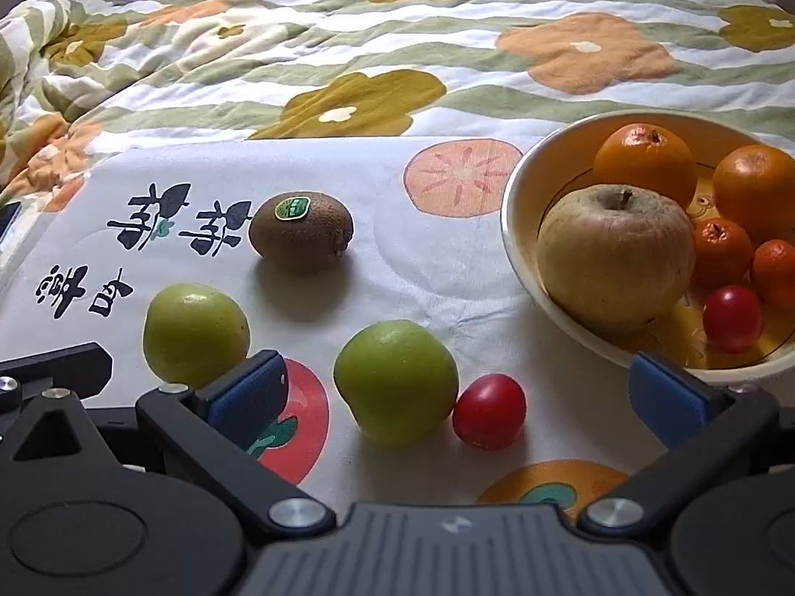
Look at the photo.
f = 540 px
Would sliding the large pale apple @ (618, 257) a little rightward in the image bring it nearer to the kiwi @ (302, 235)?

No

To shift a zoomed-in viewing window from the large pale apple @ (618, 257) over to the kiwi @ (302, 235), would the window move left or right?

Left

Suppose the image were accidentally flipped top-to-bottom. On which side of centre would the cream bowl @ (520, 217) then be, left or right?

Right

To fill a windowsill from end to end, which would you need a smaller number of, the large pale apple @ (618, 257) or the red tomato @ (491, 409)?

The large pale apple

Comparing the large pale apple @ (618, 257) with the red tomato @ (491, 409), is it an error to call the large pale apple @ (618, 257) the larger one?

No

